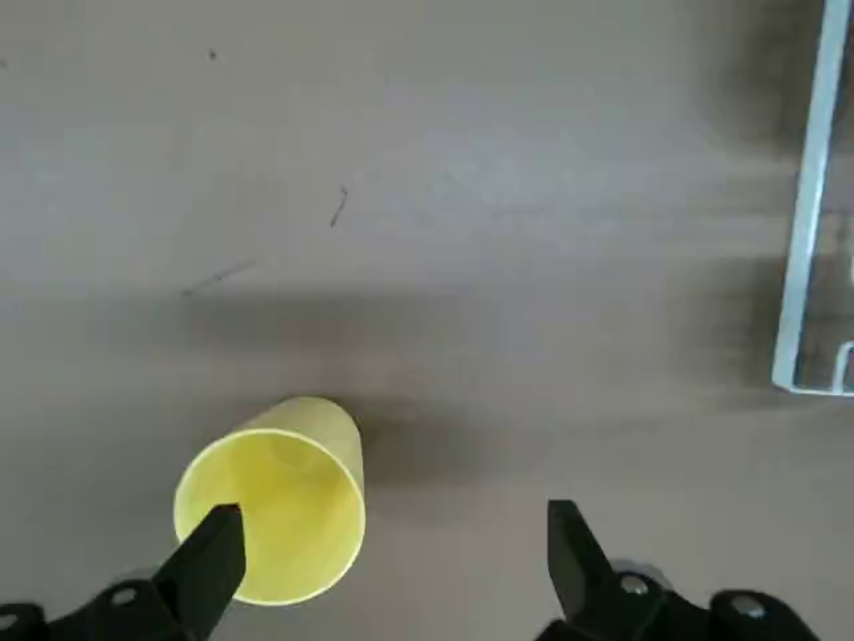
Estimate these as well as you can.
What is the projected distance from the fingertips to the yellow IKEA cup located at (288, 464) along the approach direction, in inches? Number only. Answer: 4.9
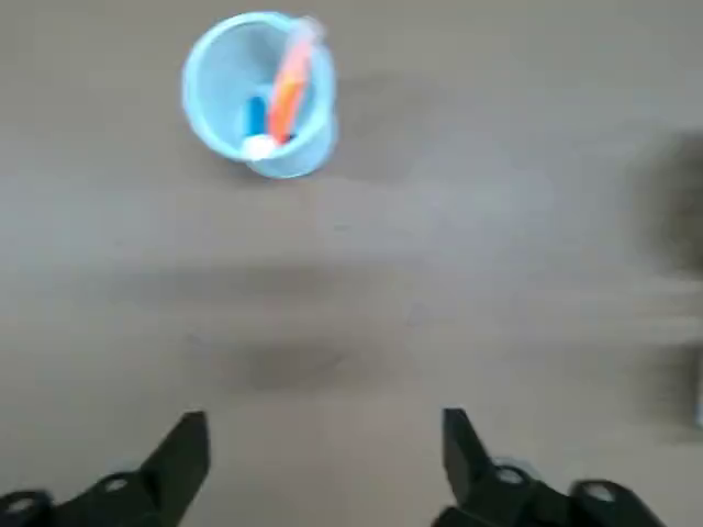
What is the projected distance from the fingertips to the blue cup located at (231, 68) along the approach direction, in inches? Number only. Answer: 6.1
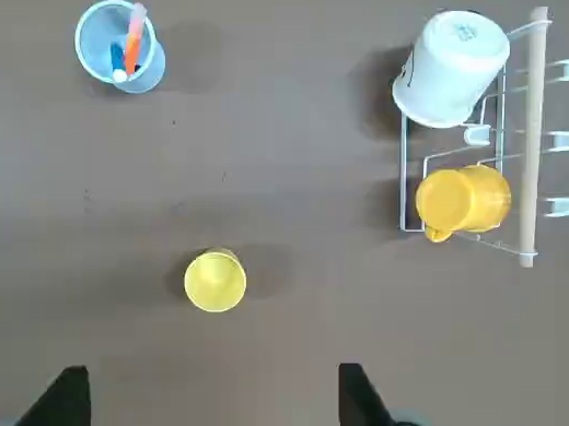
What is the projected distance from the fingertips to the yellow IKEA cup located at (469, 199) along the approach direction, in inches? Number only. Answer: 10.8
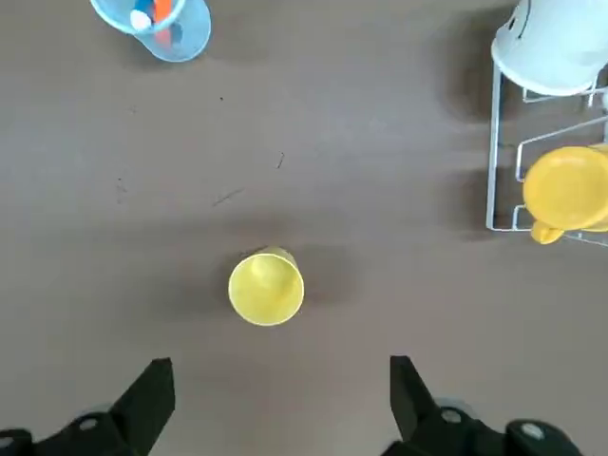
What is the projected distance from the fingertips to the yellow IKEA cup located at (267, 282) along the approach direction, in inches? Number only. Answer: 10.1
